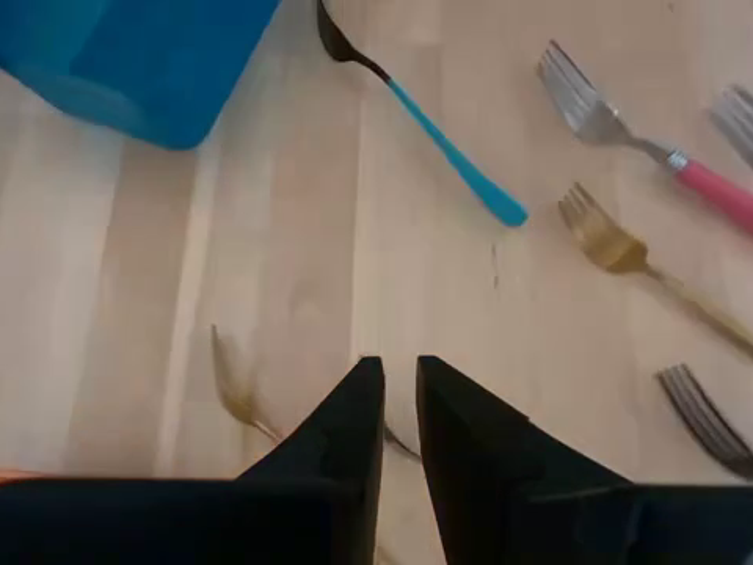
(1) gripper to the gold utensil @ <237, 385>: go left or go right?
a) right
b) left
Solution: b
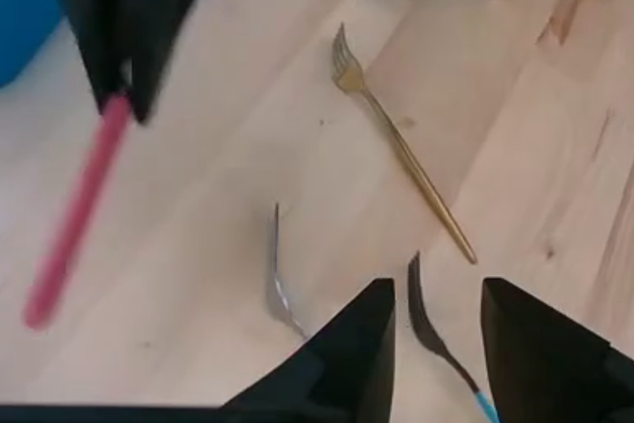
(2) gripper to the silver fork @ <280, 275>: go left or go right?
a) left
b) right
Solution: a
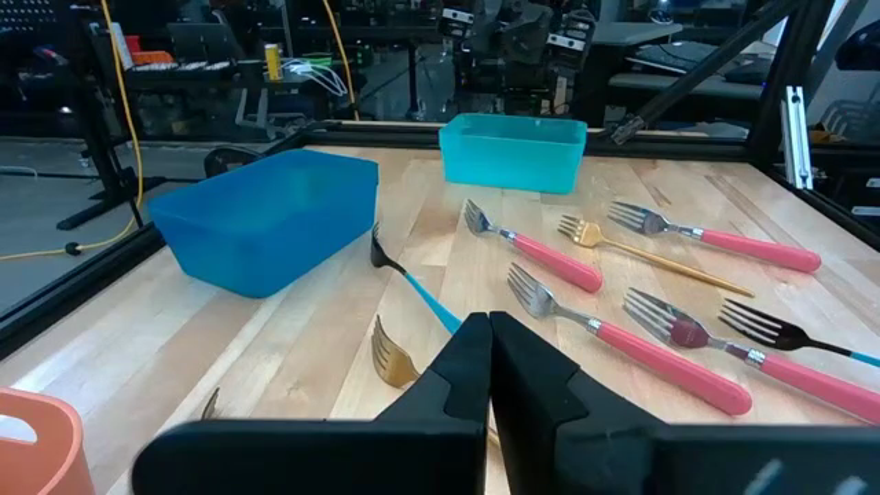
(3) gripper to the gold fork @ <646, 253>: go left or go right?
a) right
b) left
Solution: a
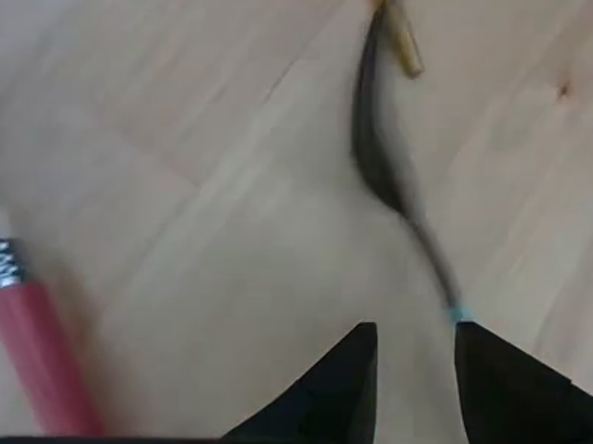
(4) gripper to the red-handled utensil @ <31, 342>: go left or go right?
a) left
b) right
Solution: a
